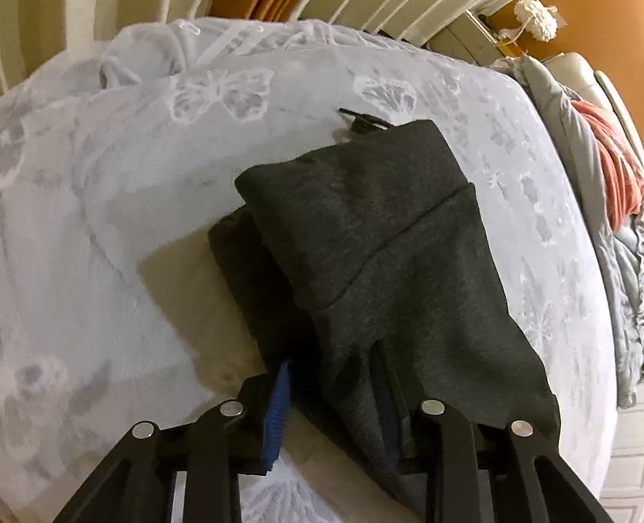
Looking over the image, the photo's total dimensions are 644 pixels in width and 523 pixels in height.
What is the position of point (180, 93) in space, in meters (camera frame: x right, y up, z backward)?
(-0.081, 0.096, -0.137)

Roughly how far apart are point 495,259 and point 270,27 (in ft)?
0.977

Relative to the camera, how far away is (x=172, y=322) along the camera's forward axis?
107mm

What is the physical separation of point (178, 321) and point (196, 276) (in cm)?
2.0

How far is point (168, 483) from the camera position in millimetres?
55

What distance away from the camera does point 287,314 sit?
0.122m

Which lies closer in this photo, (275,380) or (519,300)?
(275,380)

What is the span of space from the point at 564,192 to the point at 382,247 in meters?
0.773

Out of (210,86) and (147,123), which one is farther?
(210,86)

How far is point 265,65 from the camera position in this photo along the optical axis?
173 mm

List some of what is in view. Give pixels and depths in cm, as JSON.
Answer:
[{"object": "bed", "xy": [89, 223], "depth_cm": 9.8}, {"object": "pants", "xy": [379, 252], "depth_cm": 12.2}]

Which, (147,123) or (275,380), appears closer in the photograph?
(275,380)

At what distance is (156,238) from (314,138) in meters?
0.105

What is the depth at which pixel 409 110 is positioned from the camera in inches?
9.03

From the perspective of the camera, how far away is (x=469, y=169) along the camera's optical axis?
10.08 inches

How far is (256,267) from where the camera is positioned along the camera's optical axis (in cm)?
12.4

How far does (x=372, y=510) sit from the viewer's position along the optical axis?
12.2 centimetres

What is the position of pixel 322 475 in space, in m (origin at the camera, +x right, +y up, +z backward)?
(-0.001, -0.102, -0.118)
